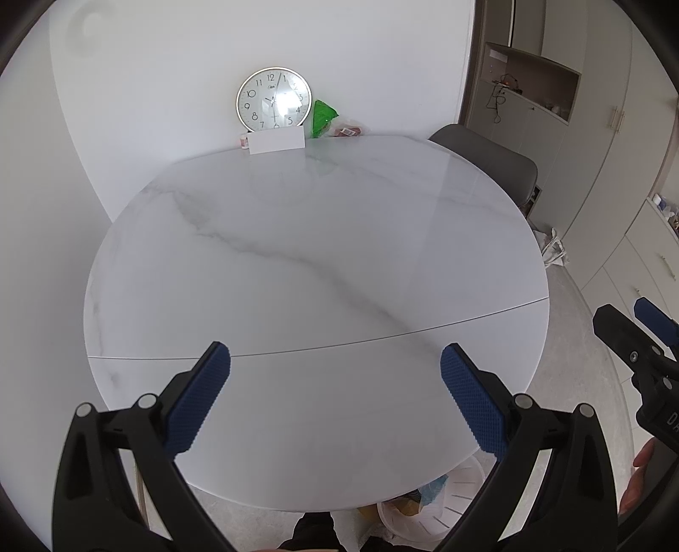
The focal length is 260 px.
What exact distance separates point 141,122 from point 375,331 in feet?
3.235

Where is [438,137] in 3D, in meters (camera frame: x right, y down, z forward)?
(0.404, -0.556, 0.866)

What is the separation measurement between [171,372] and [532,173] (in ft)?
3.598

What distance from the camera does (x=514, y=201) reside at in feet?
2.300

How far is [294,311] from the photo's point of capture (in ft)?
1.345

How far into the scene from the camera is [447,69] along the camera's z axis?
2.167ft

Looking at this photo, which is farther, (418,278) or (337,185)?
(337,185)

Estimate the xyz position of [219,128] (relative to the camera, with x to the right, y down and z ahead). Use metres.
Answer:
(-0.395, -0.514, 0.722)

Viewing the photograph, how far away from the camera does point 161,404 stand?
0.212 feet

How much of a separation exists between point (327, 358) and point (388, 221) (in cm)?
32.1

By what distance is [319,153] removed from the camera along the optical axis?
0.746m

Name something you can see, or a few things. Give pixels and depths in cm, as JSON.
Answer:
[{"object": "round wall clock", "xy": [274, 99], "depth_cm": 66.6}, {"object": "white card", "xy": [276, 141], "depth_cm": 73.9}, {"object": "green wrapper", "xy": [323, 117], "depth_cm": 74.4}, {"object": "grey chair", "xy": [488, 166], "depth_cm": 74.7}, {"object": "white marble round table", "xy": [323, 263], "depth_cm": 47.0}]

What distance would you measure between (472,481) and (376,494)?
381 millimetres

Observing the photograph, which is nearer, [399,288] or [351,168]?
[399,288]

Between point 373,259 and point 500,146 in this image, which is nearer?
point 373,259

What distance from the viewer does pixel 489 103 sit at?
5.442 feet

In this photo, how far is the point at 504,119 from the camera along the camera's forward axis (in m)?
1.570

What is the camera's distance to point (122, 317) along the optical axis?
0.388m
